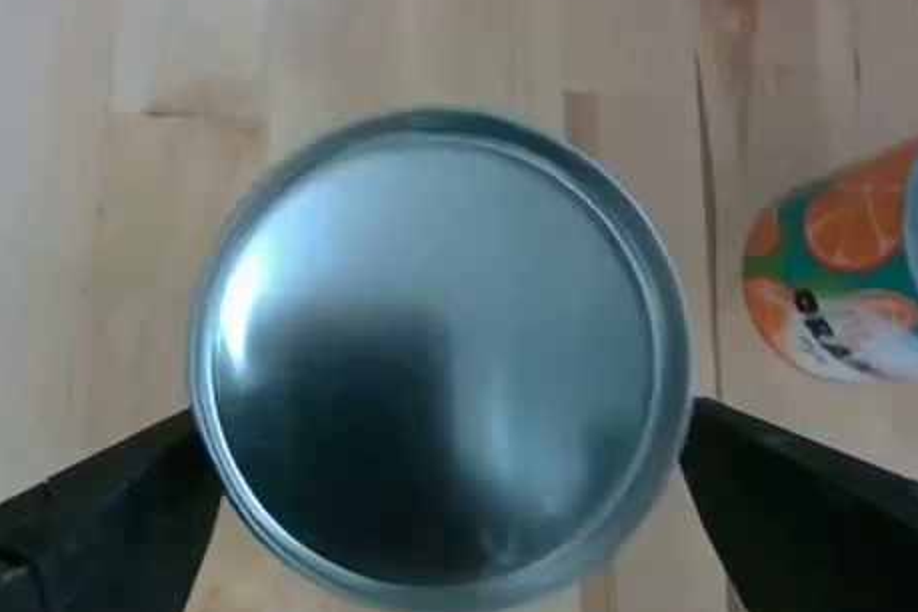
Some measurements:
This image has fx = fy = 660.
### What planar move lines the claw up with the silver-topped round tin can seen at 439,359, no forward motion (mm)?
Left 6 mm, then up 19 mm.

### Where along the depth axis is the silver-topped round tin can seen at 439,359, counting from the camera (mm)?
93 mm.

